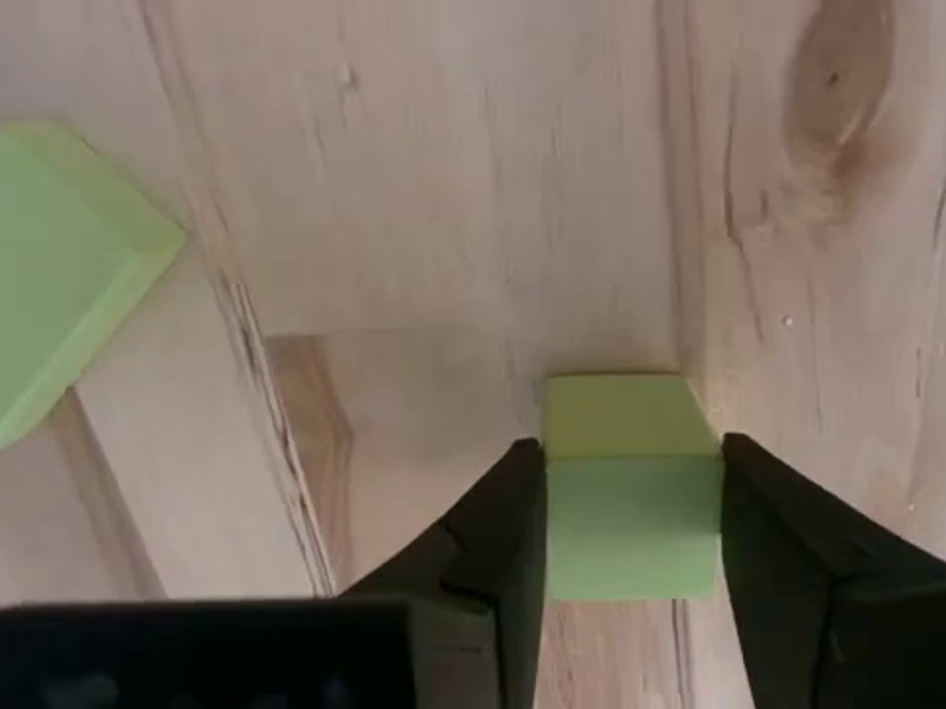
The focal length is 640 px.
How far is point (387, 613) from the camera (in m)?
0.037
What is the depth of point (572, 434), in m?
0.106
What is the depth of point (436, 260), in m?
0.122
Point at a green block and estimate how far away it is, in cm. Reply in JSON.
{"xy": [635, 463], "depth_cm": 9.9}
